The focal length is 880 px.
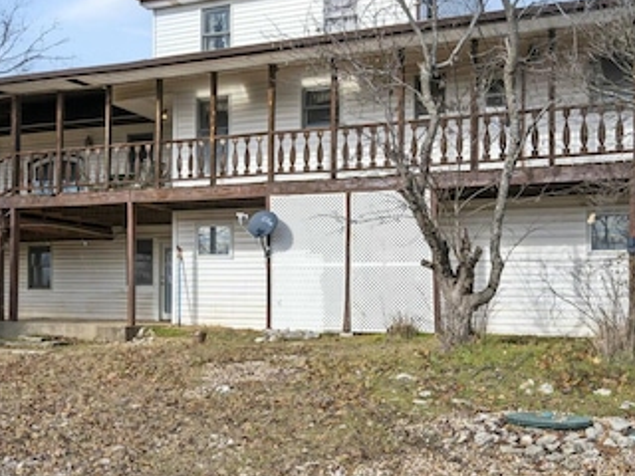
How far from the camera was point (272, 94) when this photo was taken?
16177 mm

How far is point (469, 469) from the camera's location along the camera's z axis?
6594 mm

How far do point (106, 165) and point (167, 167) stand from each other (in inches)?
55.0

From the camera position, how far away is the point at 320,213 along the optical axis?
16.0m

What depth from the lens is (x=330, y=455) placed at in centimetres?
705

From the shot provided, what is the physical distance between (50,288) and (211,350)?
35.0ft

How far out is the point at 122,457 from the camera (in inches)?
289

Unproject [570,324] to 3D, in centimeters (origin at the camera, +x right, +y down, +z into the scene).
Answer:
(428, 145, 1484)

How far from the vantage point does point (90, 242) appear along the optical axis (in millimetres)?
21792

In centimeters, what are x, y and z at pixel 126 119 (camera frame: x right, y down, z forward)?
(-481, -299, 2210)

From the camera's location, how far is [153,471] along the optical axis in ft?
22.7

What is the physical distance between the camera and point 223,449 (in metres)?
7.37

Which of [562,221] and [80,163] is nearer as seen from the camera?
[562,221]

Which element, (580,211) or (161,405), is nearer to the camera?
(161,405)

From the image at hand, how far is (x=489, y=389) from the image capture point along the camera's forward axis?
29.7 feet

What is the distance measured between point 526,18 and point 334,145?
398 cm

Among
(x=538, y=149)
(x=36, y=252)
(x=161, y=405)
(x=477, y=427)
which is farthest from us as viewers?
(x=36, y=252)

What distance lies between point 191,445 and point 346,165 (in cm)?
880

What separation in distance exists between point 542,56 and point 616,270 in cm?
374

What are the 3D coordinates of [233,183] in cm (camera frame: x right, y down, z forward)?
(-164, -108, 1720)

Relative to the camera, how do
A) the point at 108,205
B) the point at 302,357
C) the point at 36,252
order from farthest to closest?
the point at 36,252, the point at 108,205, the point at 302,357

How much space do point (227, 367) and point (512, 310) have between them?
239 inches

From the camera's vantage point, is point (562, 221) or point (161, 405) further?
point (562, 221)
